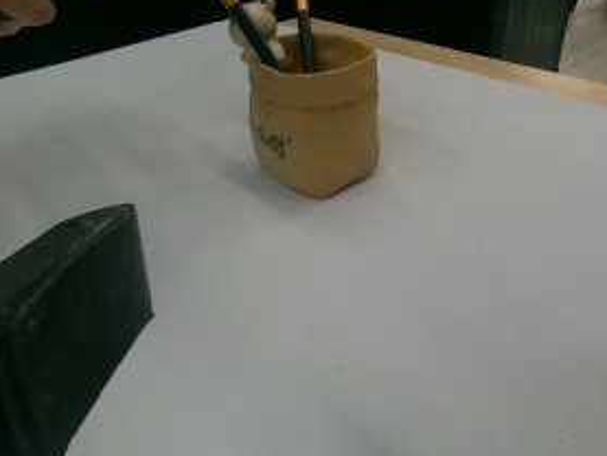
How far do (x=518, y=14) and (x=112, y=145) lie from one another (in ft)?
5.227

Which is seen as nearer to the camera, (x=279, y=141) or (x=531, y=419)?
(x=531, y=419)

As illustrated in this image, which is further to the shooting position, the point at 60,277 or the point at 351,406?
the point at 351,406

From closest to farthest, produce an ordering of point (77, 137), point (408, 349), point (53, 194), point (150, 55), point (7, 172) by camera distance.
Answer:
point (408, 349) → point (53, 194) → point (7, 172) → point (77, 137) → point (150, 55)

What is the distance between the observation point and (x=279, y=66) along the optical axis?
10.88 inches

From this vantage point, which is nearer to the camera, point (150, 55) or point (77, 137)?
point (77, 137)

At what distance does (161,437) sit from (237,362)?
0.039 meters

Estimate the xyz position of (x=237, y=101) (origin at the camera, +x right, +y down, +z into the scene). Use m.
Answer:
(-0.056, -0.110, 0.428)

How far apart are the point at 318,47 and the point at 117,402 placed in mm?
228

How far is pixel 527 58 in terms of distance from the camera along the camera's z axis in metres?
1.765

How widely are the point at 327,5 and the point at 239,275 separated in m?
1.486

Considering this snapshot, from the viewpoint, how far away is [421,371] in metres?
0.183

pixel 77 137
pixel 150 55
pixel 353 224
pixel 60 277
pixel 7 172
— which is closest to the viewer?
pixel 60 277

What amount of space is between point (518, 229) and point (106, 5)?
117.2 cm

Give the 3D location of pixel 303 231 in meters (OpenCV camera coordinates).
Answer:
(0.001, 0.002, 0.267)

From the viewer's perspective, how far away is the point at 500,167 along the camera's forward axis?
29.7 cm

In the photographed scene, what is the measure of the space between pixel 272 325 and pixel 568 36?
3.072m

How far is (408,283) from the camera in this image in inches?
8.80

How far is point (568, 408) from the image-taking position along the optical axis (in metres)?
0.161

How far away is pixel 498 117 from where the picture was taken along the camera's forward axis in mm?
352

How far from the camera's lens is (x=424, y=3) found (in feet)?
4.679

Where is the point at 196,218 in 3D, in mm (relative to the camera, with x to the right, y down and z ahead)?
(-62, -6, 290)

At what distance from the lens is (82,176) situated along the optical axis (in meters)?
0.347
